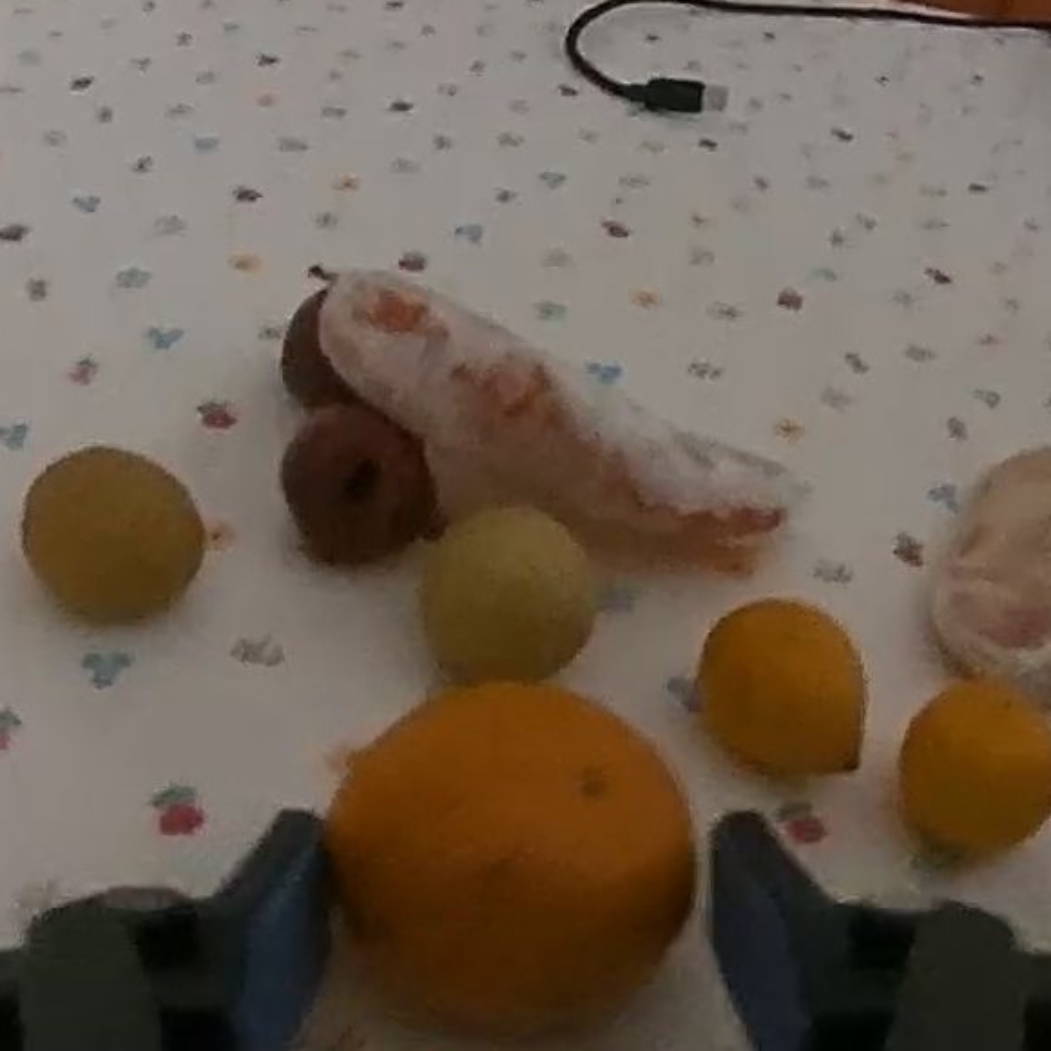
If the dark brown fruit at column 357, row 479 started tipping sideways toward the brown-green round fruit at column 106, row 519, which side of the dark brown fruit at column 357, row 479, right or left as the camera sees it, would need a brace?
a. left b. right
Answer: a
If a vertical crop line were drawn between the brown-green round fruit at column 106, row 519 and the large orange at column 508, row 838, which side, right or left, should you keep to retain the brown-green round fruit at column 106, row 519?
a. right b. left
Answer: b
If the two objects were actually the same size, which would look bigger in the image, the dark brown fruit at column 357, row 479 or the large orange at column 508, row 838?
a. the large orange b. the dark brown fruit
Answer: a
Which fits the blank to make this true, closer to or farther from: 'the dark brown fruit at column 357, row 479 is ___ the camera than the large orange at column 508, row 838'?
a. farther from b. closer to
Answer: a
